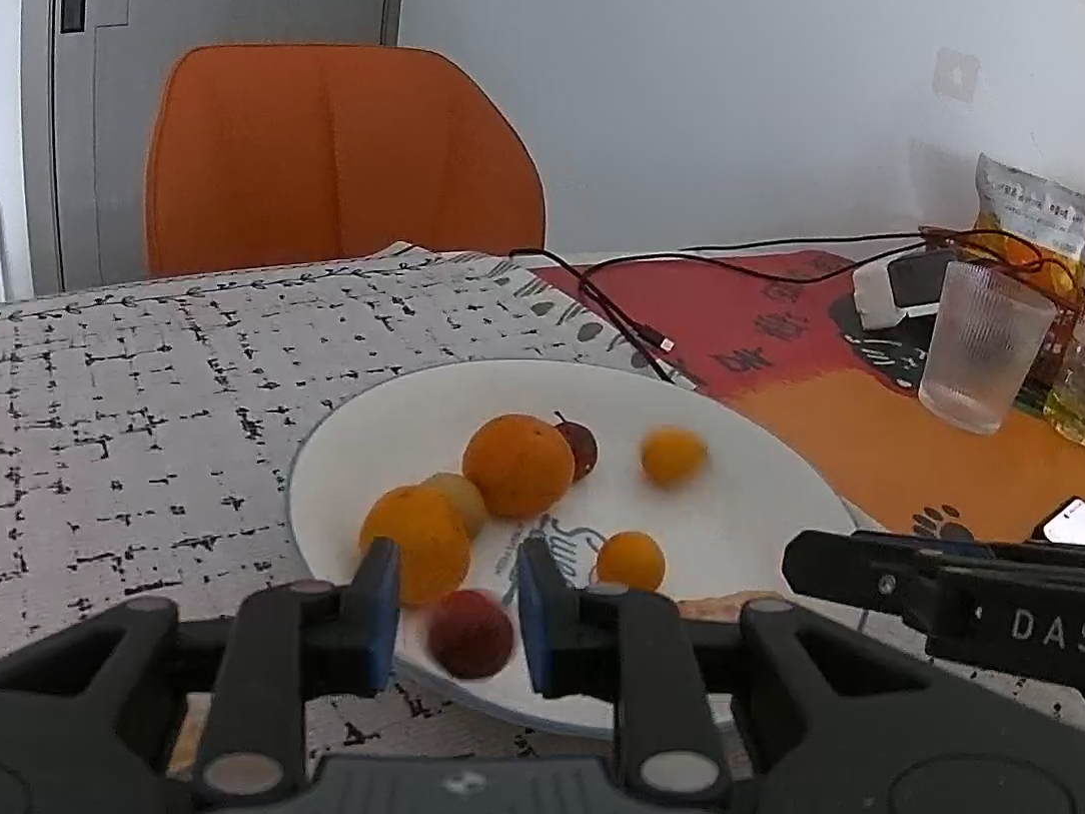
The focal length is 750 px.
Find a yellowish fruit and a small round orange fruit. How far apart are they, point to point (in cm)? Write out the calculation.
Yellowish fruit: pixel (672, 453), depth ≈ 30.4 cm
Small round orange fruit: pixel (516, 458), depth ≈ 27.4 cm
Offset in the image plane ≈ 6.8 cm
Depth offset = 30.4 - 27.4 = 3.0 cm
Distance = √(offset in the image plane² + depth offset²) = √(6.8² + 3.0²) = 7.4 cm
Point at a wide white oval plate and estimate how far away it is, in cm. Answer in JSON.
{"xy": [722, 530], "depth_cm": 28.4}
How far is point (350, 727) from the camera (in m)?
0.20
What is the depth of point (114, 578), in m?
0.23
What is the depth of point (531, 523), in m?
0.29
